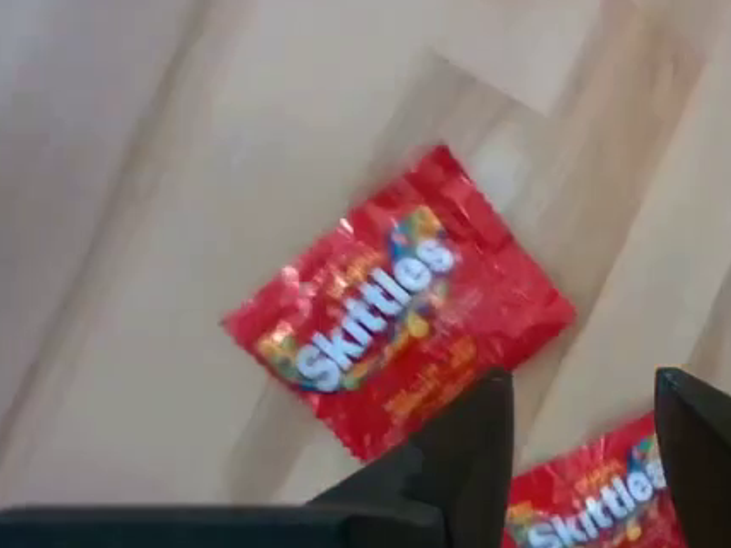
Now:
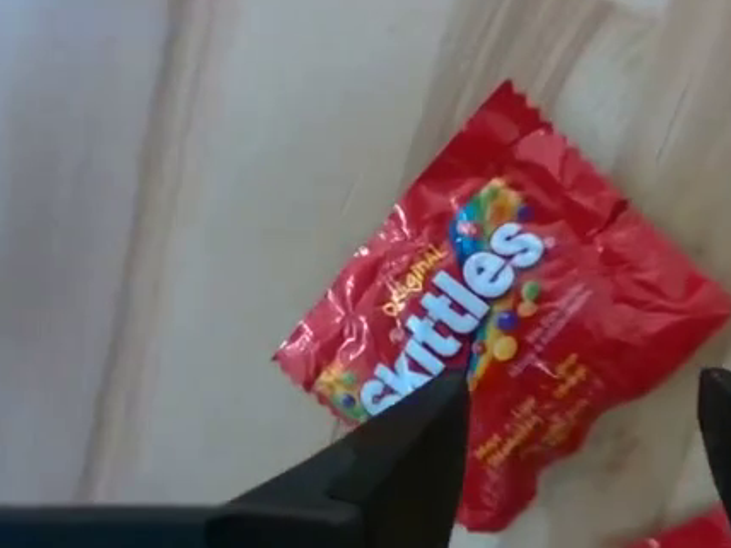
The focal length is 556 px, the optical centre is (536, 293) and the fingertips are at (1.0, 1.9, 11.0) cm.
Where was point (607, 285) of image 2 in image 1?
[494, 292]
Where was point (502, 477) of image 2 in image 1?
[403, 425]
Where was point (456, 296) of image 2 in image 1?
[387, 287]
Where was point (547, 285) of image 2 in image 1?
[454, 287]
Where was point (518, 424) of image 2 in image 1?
[422, 385]
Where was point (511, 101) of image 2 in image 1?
[443, 154]
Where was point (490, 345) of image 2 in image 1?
[409, 325]
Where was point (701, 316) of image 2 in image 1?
[553, 321]
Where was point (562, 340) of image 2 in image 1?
[461, 327]
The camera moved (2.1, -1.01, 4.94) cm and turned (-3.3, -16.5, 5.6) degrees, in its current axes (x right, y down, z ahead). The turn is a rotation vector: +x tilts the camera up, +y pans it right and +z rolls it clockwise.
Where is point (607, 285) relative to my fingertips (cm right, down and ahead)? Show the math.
In image 1: (494, 292)
Lens distortion: small
With the camera's turn undone = (494, 292) rotated by (3.3, 16.5, -5.6) degrees = (654, 256)
Disparity in x = 654 - 607 = 47 px
Pixels from centre = 654 - 536 = 118 px
Depth = (focal length × move right - pixels from centre × move ahead) / disparity = (556 × 2.1 - 118 × 4.94) / 47 = (1167.6 - 582.92) / 47 = 584.68 / 47 = 12.4 cm
Right of the camera = (x - centre x) × depth / focal length = (607 - 536) × 12.4 / 556 = 1.6 cm
Down from the camera = (y - centre y) × depth / focal length = (285 - 293) × 12.4 / 556 = -0.2 cm
From the fingertips = (right, down, depth) - fingertips = (1.6, -0.2, 12.4) - (1.0, 1.9, 11.0) = (0.6, -2.1, 1.4) cm
Between the fingers? no
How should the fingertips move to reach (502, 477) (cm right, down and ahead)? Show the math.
In image 1: (403, 425)
Lens distortion: small
With the camera's turn undone = (403, 425) rotated by (3.3, 16.5, -5.6) degrees = (577, 393)
Disparity in y = 393 - 477 = -84 px
Pixels from centre = 393 - 293 = 100 px
Depth = (focal length × move down - pixels from centre × move ahead) / disparity = (556 × (-1.01) - 100 × 4.94) / (-84) = (-561.56 - 494) / (-84) = -1055.56 / (-84) = 12.6 cm
Right of the camera = (x - centre x) × depth / focal length = (502 - 536) × 12.6 / 556 = -0.8 cm
Down from the camera = (y - centre y) × depth / focal length = (477 - 293) × 12.6 / 556 = 4.2 cm
From the fingertips = (right, down, depth) - fingertips = (-0.8, 4.2, 12.6) - (1.0, 1.9, 11.0) = (-1.8, 2.3, 1.6) cm
Between the fingers? no
